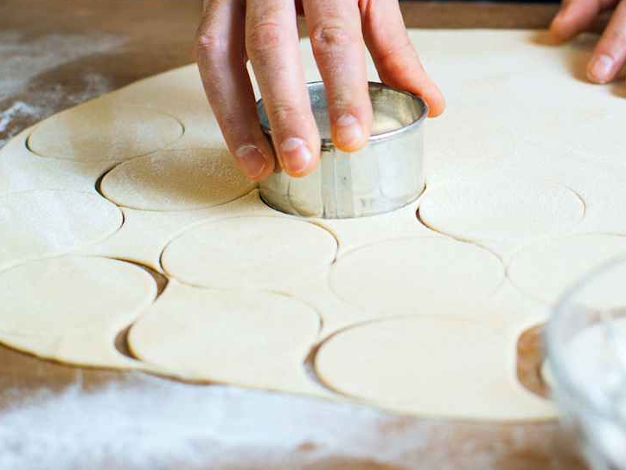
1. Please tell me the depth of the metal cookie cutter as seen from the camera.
Around 845 mm.
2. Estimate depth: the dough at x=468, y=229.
Around 837 mm.
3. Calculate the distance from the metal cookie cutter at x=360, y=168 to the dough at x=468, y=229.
Around 59 mm.
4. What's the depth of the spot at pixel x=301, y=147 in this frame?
Around 816 mm.
